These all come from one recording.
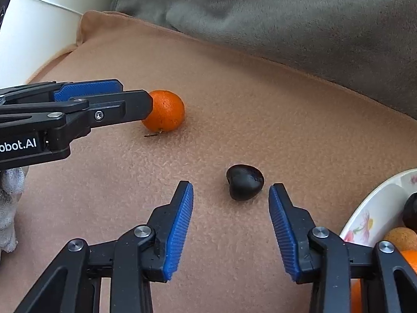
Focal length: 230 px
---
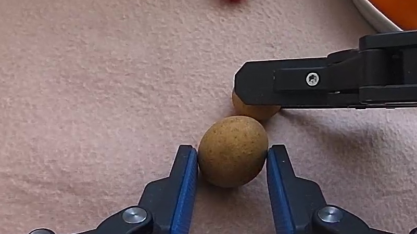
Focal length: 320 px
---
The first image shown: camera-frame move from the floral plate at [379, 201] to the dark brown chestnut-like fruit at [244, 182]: 8.2 cm to the left, 1.1 cm up and 2.8 cm forward
